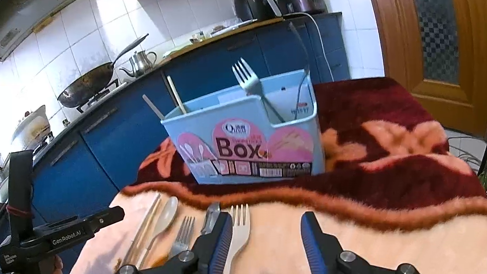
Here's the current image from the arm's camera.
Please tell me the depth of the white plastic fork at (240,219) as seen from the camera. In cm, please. ~21.1 cm
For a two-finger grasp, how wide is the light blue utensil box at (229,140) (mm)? ~127 mm
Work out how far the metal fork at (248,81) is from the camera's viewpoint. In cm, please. ~24.3 cm
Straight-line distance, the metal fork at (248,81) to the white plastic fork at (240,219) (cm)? ~16.3 cm
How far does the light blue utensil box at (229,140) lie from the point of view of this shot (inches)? ~9.0 in
